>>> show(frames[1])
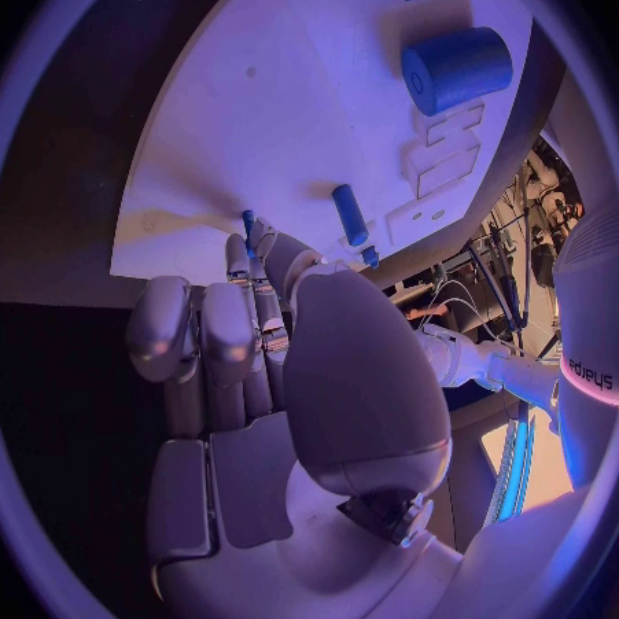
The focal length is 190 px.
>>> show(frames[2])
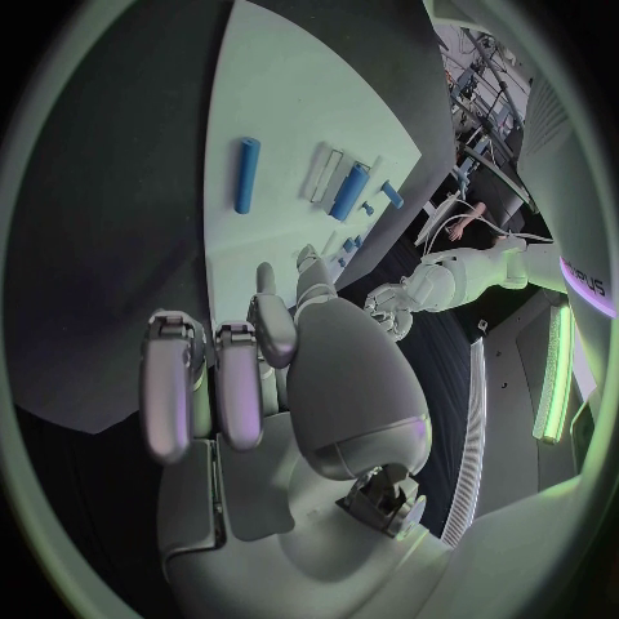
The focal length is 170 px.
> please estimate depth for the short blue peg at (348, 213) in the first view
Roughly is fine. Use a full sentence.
From the look of it, the short blue peg at (348, 213) in the first view is 13 centimeters from the camera.
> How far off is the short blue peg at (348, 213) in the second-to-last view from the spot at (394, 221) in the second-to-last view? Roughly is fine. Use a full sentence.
The distance of the spot at (394, 221) in the second-to-last view from the short blue peg at (348, 213) in the second-to-last view is about 13 centimeters.
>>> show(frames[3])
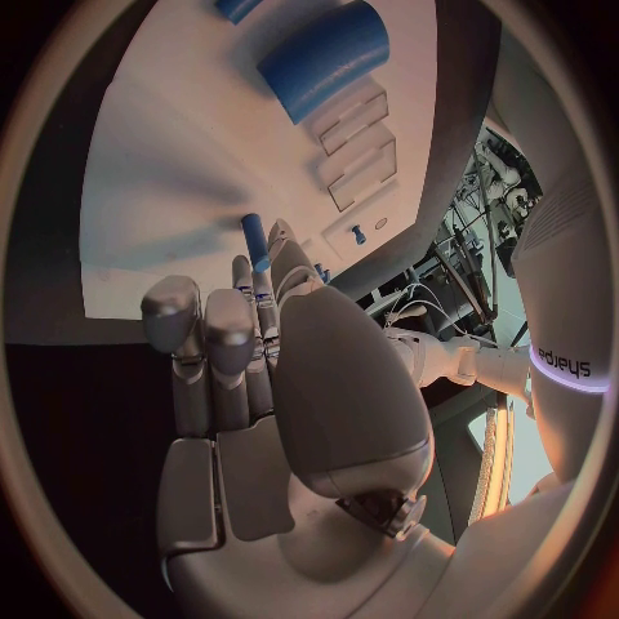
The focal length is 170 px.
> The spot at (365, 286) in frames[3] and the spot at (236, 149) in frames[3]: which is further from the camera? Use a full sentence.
Comparing the spot at (236, 149) in frames[3] and the spot at (365, 286) in frames[3], the more distant object is the spot at (365, 286) in frames[3].
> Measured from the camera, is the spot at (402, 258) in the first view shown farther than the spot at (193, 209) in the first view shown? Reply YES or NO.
YES.
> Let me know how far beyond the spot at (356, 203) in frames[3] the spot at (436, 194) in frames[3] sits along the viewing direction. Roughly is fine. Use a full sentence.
Along the optical axis, the spot at (436, 194) in frames[3] is offset behind the spot at (356, 203) in frames[3] by 4 centimeters.
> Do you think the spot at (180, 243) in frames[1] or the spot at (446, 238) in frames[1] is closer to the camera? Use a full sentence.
Of the spot at (180, 243) in frames[1] and the spot at (446, 238) in frames[1], the one in front from the camera's view is the spot at (180, 243) in frames[1].
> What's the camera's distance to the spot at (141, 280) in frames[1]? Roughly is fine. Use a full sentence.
The range from the camera to the spot at (141, 280) in frames[1] is 15 centimeters.
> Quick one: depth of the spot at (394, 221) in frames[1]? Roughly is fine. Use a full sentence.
The camera is separated from the spot at (394, 221) in frames[1] by 22 centimeters.
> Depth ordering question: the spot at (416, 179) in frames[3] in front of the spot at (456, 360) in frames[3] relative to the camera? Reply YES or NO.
YES.
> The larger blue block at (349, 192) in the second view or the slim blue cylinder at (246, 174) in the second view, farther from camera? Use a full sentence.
Between the slim blue cylinder at (246, 174) in the second view and the larger blue block at (349, 192) in the second view, the one that lies farther from the camera is the larger blue block.
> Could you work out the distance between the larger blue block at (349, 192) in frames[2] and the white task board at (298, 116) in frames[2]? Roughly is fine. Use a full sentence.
In the real scene, the larger blue block at (349, 192) in frames[2] and the white task board at (298, 116) in frames[2] are separated by 10 centimeters, point to point.
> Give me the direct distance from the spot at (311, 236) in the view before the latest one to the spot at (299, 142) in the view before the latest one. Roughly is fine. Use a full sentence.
As the crow flies, the spot at (311, 236) in the view before the latest one to the spot at (299, 142) in the view before the latest one is 14 centimeters.
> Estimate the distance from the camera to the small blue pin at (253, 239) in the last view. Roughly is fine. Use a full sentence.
The small blue pin at (253, 239) in the last view sits 13 centimeters from the camera.
